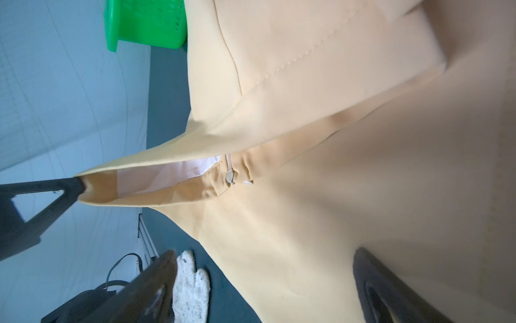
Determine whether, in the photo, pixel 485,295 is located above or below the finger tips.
below
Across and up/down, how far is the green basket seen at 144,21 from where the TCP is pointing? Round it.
left: 6 inches; up: 5 inches
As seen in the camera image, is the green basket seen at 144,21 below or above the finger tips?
above
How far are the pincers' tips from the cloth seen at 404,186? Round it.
3 inches
